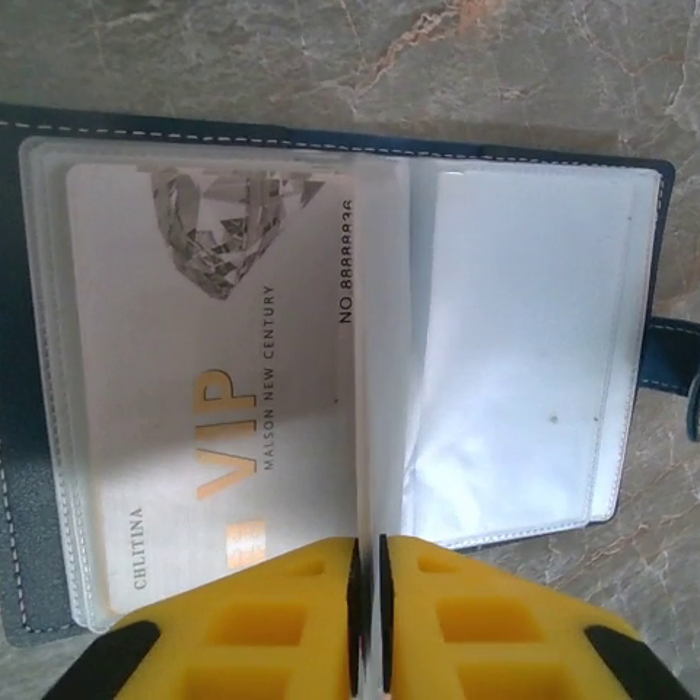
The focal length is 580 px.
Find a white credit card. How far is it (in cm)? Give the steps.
Pixel: (216, 339)
Edges: (79, 394), (351, 390)
Span in pixels = √((351 - 79)² + (394 - 390)²) = 272 px
Actual span ≈ 5.3 cm
Depth = focal length · actual span / span in pixels = 580 · 5.3 / 272 = 11.3 cm
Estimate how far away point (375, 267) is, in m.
0.12
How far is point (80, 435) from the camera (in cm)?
10.6
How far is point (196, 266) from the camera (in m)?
0.10
